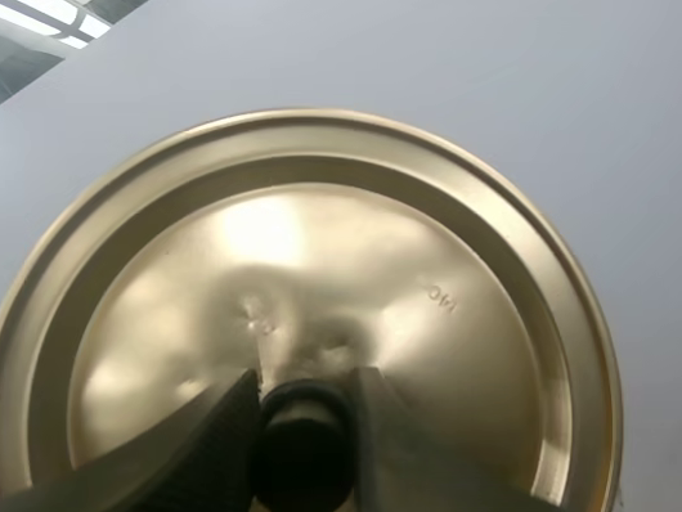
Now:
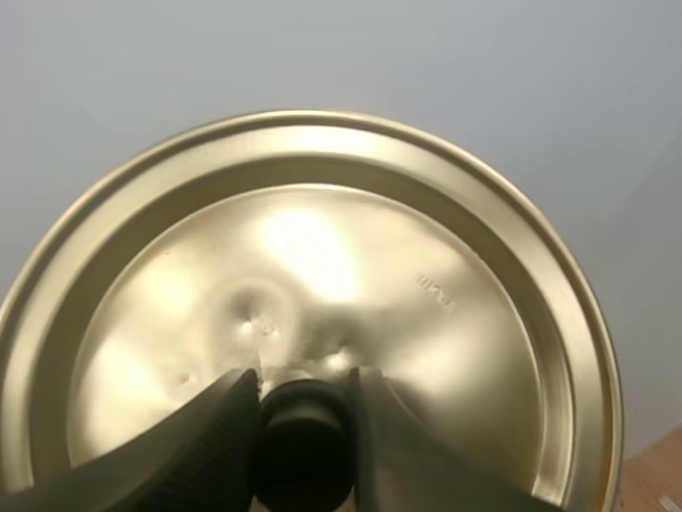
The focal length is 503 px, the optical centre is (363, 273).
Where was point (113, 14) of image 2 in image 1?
hidden
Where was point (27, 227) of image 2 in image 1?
hidden
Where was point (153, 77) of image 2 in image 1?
hidden
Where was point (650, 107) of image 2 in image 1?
out of view
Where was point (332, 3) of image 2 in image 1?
[471, 115]
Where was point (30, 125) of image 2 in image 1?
hidden
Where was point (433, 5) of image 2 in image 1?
[553, 100]
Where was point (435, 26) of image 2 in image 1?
[558, 115]
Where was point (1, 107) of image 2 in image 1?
hidden
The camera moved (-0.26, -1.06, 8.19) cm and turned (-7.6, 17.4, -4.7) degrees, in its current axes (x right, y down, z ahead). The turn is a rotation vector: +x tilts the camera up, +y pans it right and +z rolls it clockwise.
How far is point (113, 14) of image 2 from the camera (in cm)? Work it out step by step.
In image 1: hidden, so can't triangulate
Estimated depth ≈ 25.8 cm
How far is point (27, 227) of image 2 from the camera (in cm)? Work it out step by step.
In image 1: hidden, so can't triangulate
Estimated depth ≈ 28.6 cm
